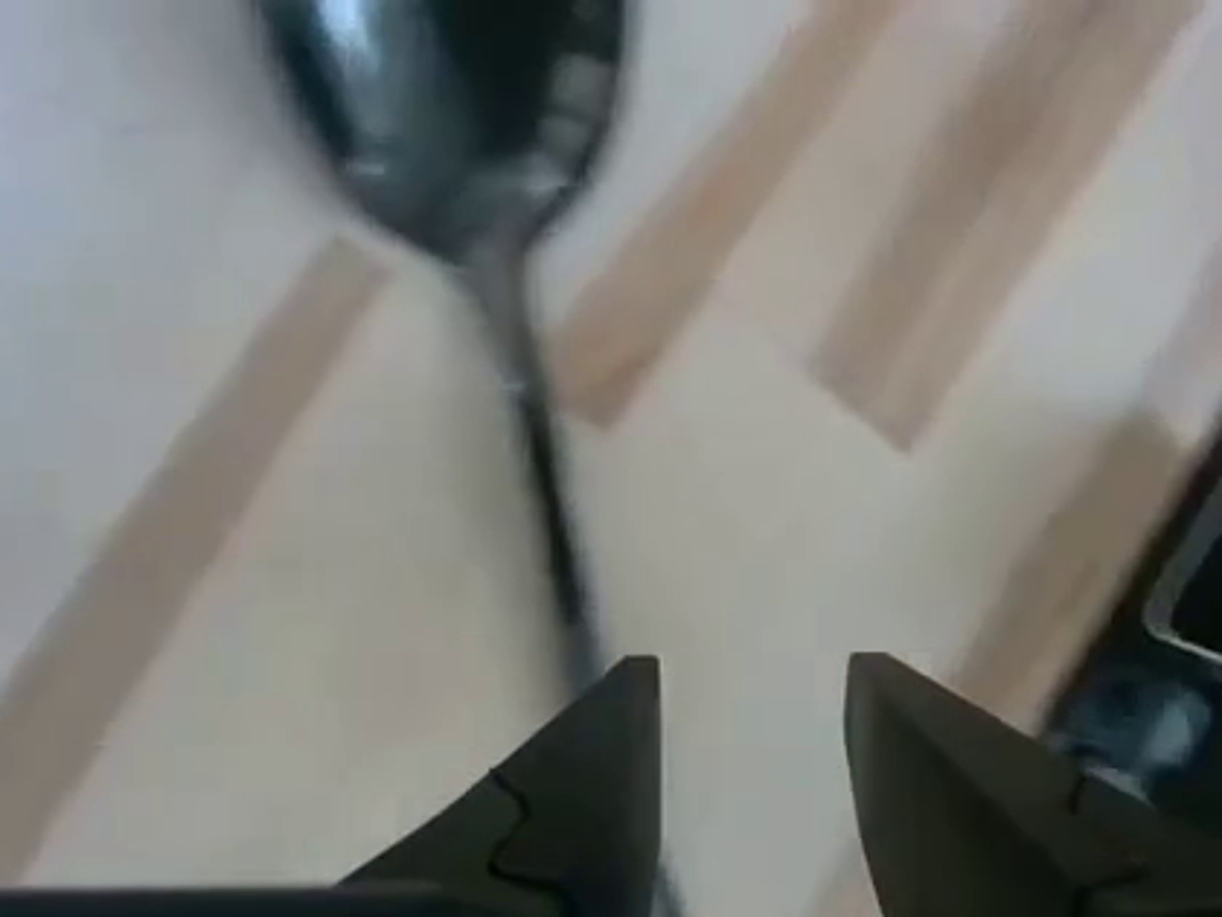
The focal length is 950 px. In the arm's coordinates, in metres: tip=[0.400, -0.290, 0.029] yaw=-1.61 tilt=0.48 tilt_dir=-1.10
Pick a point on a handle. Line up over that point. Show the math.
Handle: pixel (560, 554)
Going straight down, the gripper lands at: (660, 640)
Gap right in the image ≈ -0.016 m
Gap up in the image ≈ 0.014 m
Image right, in the arm's axes = (cos(yaw), sin(yaw)) = (cos(-1.61), sin(-1.61)) = (-0.039, -0.999)
Image up, in the arm's axes = (-sin(yaw), cos(yaw)) = (0.999, -0.039)
Move = gap right × image right + gap up × image up = -0.016 × (-0.039, -0.999) + 0.014 × (0.999, -0.039) = (0.015, 0.015) m
New position = tip + move = (0.400, -0.290) + (0.015, 0.015) = (0.415, -0.275) m
Length of the move = √(0.015² + 0.015²) = 0.021 m
Lined up already (within 0.02 m)? 0.021 ≥ 0.02, so no
